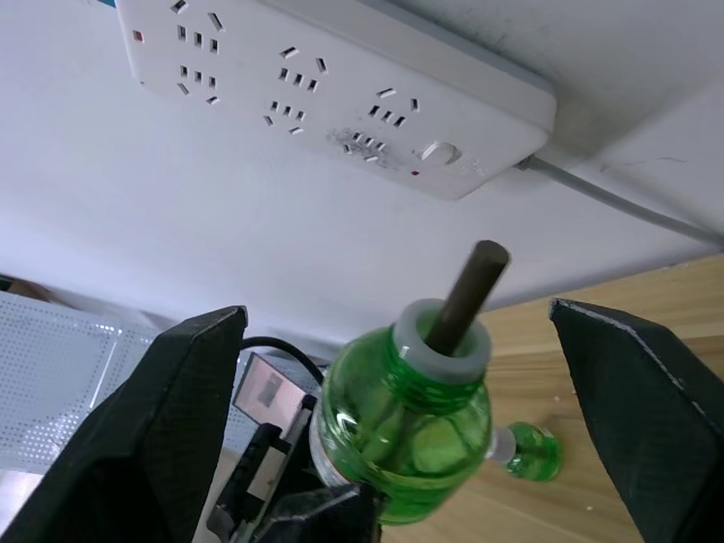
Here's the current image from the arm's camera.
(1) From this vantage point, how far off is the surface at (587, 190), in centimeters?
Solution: Approx. 26.9 centimeters
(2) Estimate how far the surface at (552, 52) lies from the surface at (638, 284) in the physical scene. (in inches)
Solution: Approx. 8.3 inches
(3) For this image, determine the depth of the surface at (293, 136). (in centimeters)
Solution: Approx. 23.0 centimeters
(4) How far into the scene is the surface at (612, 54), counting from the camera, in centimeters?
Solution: Approx. 18.4 centimeters
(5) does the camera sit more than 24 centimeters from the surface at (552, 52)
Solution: No
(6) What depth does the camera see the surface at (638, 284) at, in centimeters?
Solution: Approx. 32.2 centimeters
